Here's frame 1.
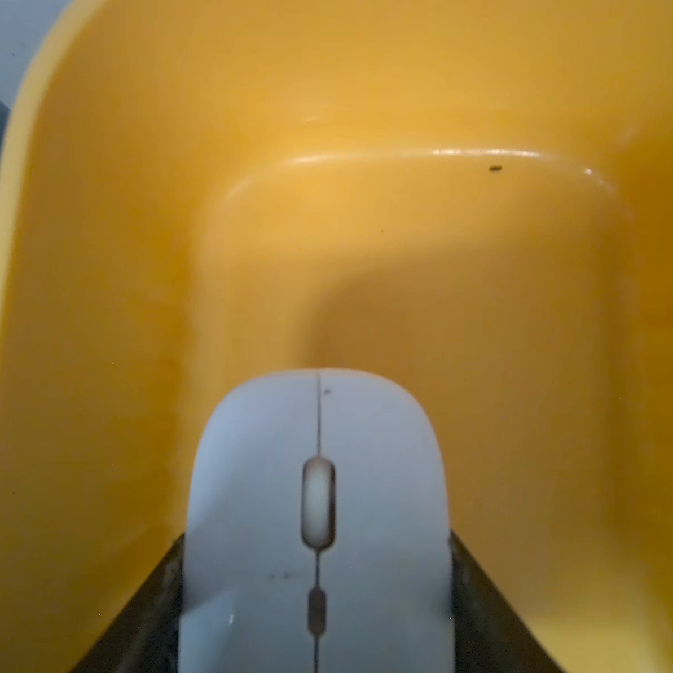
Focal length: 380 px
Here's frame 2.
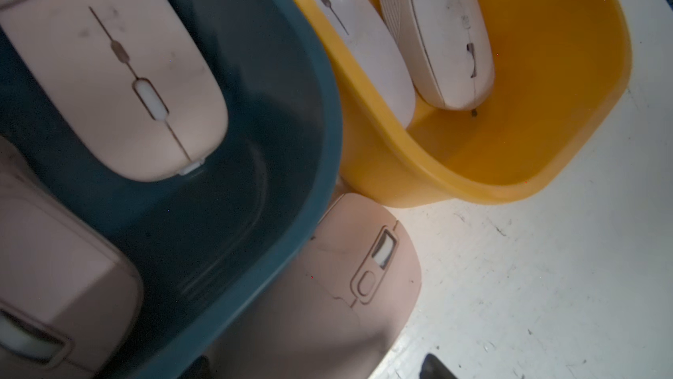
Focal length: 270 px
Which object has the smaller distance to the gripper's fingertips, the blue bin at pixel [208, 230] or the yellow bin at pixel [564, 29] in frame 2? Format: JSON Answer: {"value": "blue bin"}
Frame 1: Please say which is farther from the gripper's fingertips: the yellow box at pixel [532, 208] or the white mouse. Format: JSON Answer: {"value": "yellow box"}
